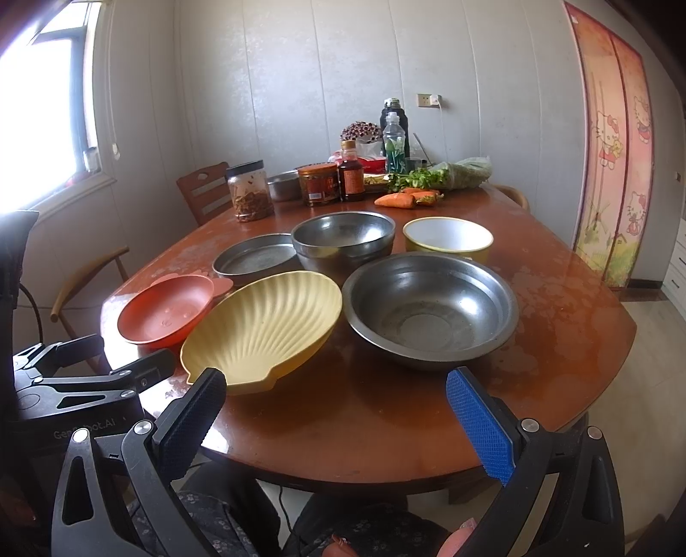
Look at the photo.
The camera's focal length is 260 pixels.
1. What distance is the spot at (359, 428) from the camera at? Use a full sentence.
The distance between the camera and the spot at (359, 428) comes out to 6.3in.
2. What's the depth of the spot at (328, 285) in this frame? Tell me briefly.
The spot at (328, 285) is at a depth of 8.9in.
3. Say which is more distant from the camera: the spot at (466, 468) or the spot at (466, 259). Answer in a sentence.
Of the spot at (466, 468) and the spot at (466, 259), the more remote from the camera is the spot at (466, 259).
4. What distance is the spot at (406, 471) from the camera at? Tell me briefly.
The camera is separated from the spot at (406, 471) by 5.1in.
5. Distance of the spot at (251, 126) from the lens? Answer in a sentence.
In camera coordinates, the spot at (251, 126) has a depth of 47.4in.
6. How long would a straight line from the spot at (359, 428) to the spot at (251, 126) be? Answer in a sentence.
A string stretched from the spot at (359, 428) to the spot at (251, 126) would measure 60.7in.
